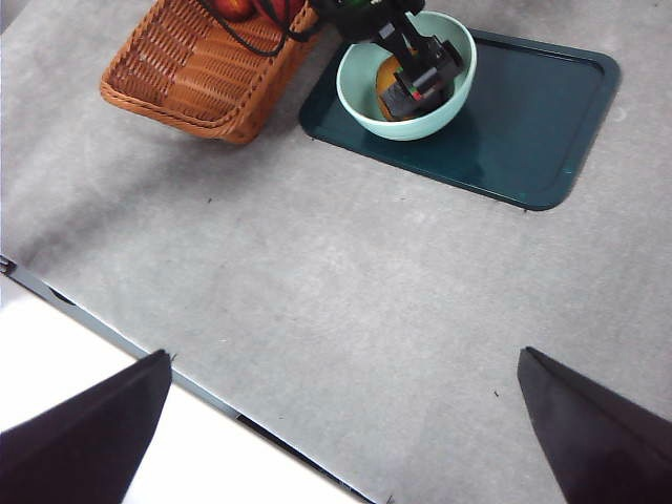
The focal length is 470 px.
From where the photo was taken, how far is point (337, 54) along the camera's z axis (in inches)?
20.13

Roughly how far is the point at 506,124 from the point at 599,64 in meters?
0.095

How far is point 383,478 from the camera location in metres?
0.345

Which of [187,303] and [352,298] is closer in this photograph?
[352,298]

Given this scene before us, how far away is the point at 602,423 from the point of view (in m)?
0.087

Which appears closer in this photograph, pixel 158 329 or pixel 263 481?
pixel 263 481

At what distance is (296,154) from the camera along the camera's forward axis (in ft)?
1.568

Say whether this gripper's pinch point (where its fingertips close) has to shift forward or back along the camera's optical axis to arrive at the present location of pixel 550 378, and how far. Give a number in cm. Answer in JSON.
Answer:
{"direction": "back", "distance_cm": 2.0}

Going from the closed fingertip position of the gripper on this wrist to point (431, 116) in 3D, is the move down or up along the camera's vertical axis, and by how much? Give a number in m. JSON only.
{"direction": "up", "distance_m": 0.137}

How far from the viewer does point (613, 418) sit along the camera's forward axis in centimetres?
8.5

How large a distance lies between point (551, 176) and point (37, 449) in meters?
0.400

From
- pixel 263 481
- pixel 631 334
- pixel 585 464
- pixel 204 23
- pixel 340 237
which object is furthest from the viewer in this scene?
pixel 204 23

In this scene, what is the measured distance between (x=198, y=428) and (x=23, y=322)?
0.237 meters

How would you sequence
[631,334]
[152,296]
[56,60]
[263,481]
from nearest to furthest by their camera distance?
[631,334], [263,481], [152,296], [56,60]

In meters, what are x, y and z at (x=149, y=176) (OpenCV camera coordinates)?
(-0.212, -0.080, 0.516)

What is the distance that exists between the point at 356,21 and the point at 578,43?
0.234 metres

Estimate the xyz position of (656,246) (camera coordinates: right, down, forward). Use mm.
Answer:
(235, -3, 358)

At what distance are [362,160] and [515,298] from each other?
0.624ft

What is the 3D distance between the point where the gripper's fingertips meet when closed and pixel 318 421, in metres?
0.270

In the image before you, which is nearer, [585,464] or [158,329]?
[585,464]

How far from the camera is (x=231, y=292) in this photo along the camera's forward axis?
1.431 ft

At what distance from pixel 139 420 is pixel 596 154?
1.329ft

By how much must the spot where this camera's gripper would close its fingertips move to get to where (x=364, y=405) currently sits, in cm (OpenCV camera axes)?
(1.5, 9.1, 24.4)

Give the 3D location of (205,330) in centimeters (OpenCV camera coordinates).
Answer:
(-12.6, 7.2, 42.9)

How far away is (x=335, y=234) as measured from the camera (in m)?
0.432

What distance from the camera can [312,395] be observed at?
38.1 cm

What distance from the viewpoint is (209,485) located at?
374 mm
